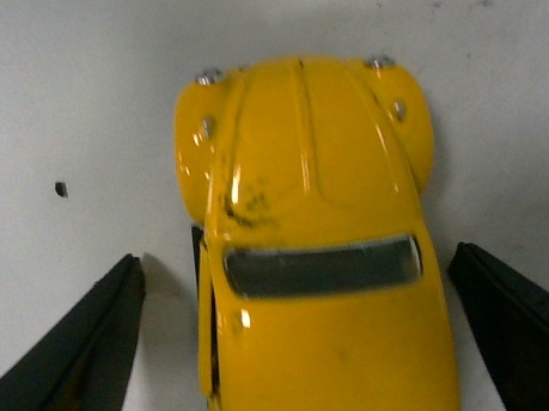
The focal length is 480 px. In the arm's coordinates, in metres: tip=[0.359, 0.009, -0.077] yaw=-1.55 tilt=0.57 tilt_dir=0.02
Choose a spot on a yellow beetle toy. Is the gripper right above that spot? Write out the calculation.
Yellow beetle toy: at (317, 245)
Spot straight below the gripper: (275, 261)
Error right in the image ≈ 0.005 m
Error up in the image ≈ 0.007 m
Image right, in the arm's axes = (cos(yaw), sin(yaw)) = (cos(-1.55), sin(-1.55)) = (0.021, -1.000)
Image up, in the arm's axes = (-sin(yaw), cos(yaw)) = (1.000, 0.021)
Move = error right × image right + error up × image up = 0.005 × (0.021, -1.000) + 0.007 × (1.000, 0.021) = (0.007, -0.005) m
New position = tip + move = (0.359, 0.009) + (0.007, -0.005) = (0.366, 0.004) m
Length of the move = √(0.007² + (-0.005)²) = 0.009 m
Lined up (within 0.02 m)? 0.009 < 0.02, so yes
